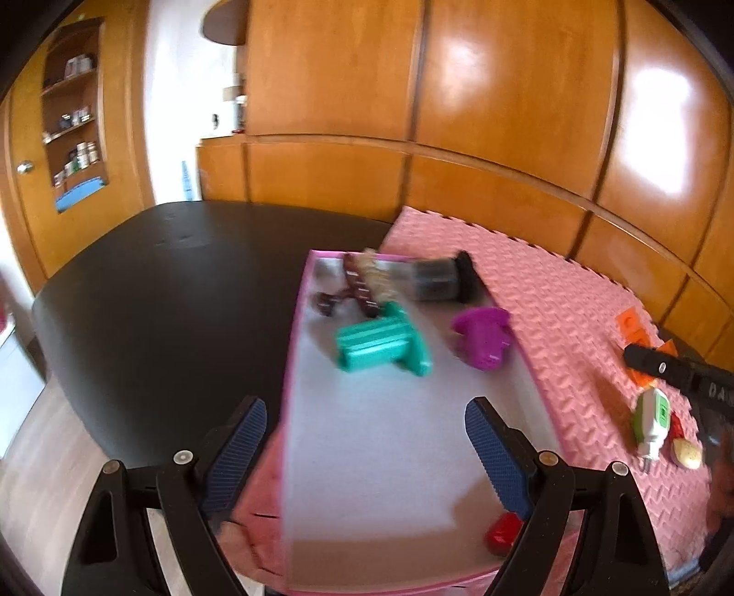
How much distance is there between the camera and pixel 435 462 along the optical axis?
0.559 ft

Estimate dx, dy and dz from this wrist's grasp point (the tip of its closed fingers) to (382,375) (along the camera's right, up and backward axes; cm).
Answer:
(1.4, -0.9, -9.0)

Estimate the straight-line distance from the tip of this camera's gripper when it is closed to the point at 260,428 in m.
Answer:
0.052

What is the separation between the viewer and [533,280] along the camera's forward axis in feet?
1.245

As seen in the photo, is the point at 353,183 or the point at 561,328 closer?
the point at 561,328

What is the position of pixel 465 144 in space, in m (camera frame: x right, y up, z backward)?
(0.182, 0.320, -0.419)

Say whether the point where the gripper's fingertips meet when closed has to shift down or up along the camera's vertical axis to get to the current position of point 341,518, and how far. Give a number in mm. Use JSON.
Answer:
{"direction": "down", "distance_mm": 83}

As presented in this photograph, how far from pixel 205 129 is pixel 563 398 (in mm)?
1007

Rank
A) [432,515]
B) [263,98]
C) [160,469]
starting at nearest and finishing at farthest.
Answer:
[160,469] < [432,515] < [263,98]

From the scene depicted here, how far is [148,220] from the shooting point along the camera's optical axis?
550 millimetres

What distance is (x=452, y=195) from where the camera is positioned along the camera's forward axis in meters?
0.492

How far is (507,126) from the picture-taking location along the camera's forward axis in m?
0.368

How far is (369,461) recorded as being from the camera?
16.8cm

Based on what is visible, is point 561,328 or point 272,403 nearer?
point 272,403

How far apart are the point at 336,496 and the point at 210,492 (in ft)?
0.361

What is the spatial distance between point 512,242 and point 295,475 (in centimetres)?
51.6

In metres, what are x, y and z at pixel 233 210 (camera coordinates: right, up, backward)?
(-0.304, 0.253, -0.566)

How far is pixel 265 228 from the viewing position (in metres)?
0.491

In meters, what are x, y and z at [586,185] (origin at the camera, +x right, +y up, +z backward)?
(0.424, 0.259, -0.372)

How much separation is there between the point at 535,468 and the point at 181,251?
1.791 feet

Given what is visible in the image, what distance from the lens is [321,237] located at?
466mm

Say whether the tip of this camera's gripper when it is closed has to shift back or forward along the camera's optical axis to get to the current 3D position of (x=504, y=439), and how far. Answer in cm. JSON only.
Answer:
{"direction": "back", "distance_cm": 5.2}

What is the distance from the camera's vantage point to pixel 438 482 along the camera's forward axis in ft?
0.522

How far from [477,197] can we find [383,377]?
432 millimetres

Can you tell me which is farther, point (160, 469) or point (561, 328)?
point (561, 328)

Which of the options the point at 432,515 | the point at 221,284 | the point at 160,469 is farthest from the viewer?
the point at 221,284

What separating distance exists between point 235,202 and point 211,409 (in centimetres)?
58.4
